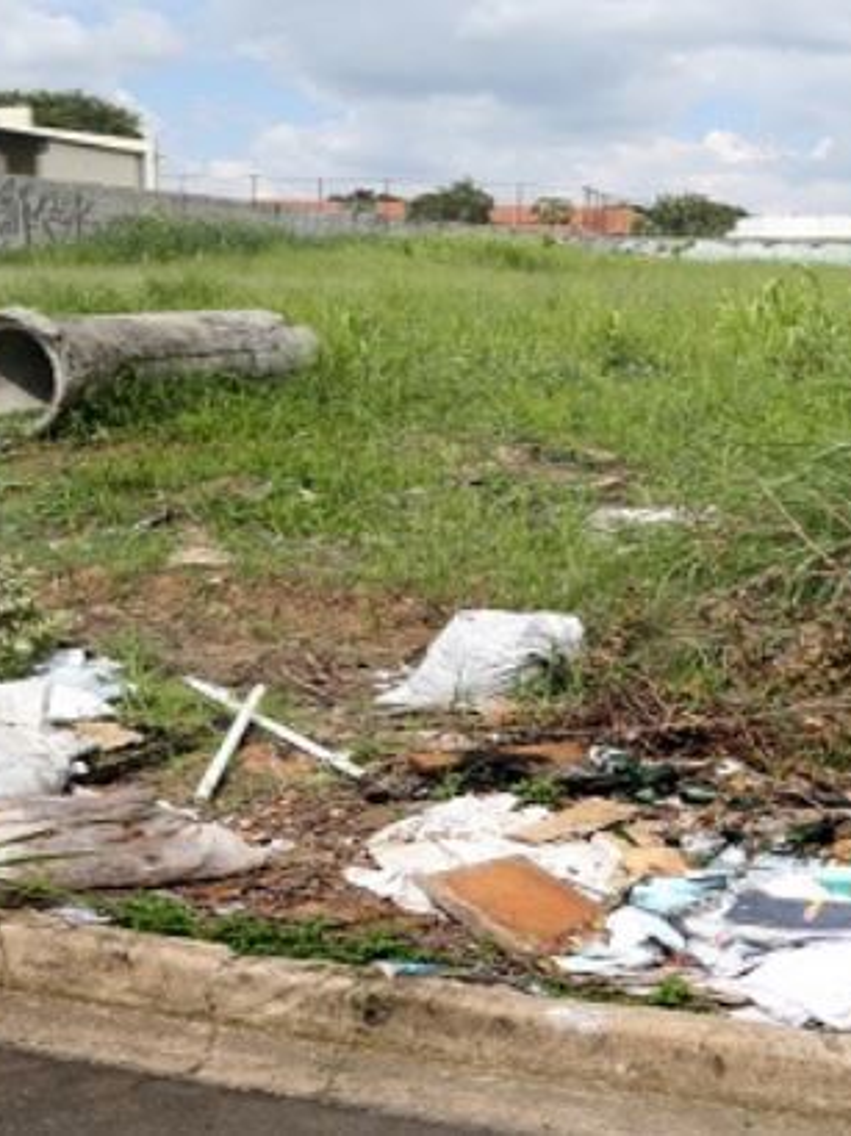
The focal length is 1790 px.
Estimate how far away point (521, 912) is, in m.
3.910
